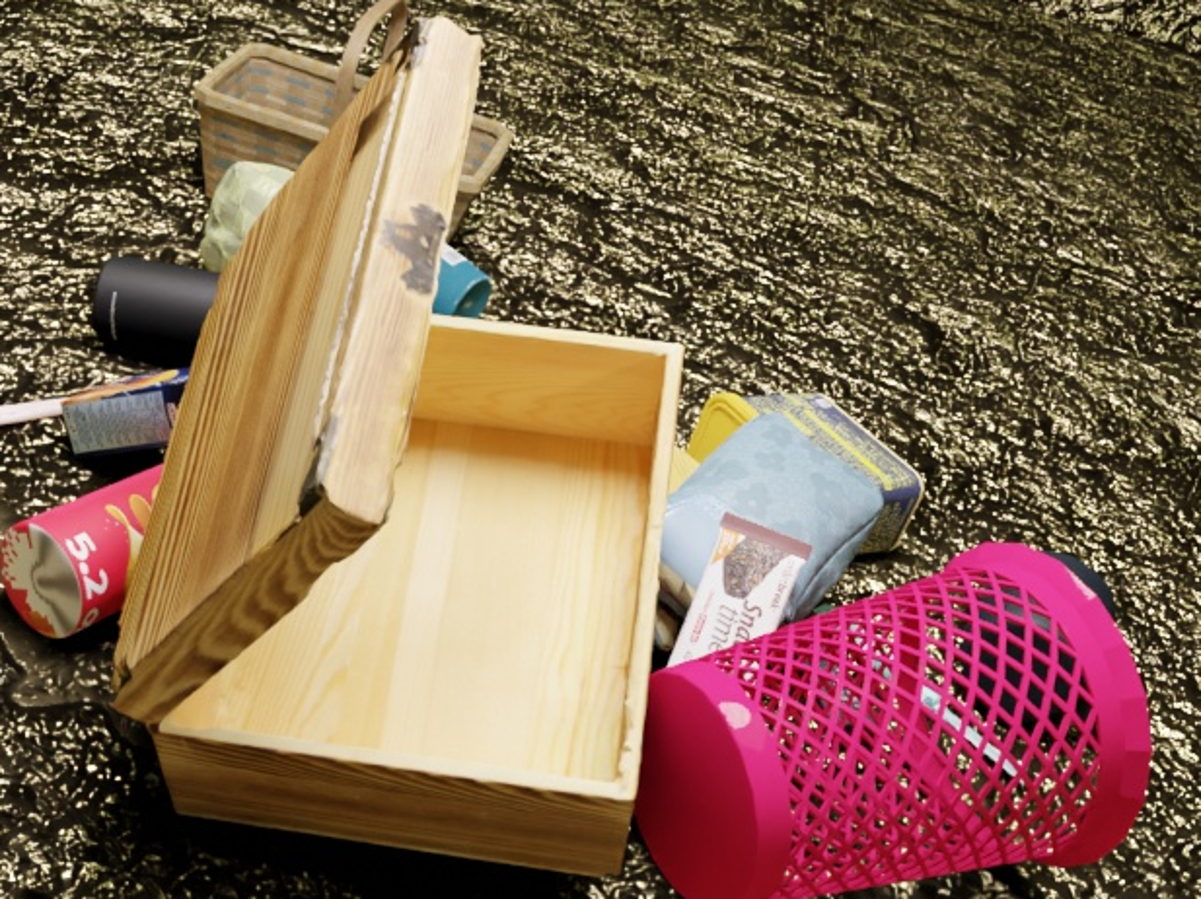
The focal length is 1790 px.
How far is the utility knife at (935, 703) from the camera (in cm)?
114.0
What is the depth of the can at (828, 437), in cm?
128.0
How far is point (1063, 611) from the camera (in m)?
1.12
